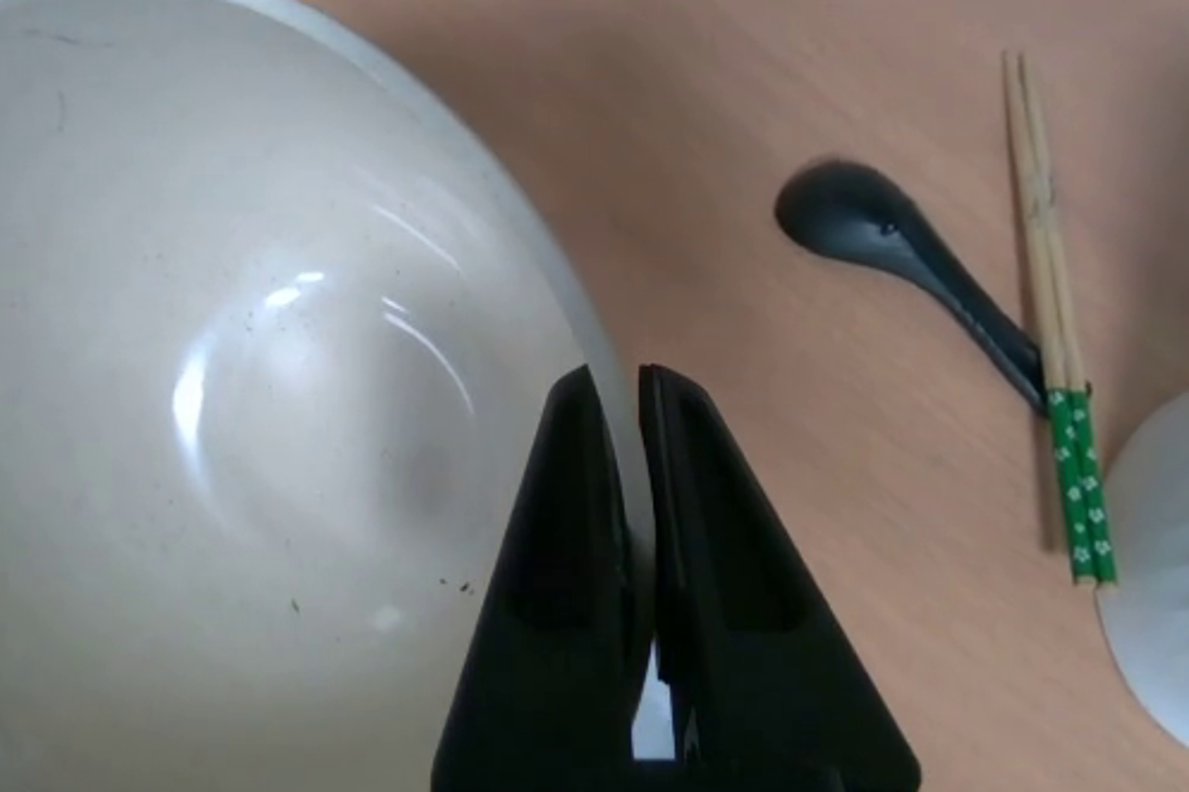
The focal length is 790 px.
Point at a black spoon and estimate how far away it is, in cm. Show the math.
Pixel: (845, 211)
Edge pixels: (796, 178), (1036, 347)
Span in pixels = sqrt((1036 - 796)**2 + (347 - 178)**2) = 294 px
Physical span ~ 11.1 cm
Distance from the camera = focal length * physical span / span in pixels = 790 * 11.1 / 294 = 29.8 cm
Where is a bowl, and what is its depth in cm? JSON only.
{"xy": [202, 321], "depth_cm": 16.2}
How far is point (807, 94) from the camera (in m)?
0.33
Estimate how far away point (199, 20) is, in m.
0.11
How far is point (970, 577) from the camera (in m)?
0.28
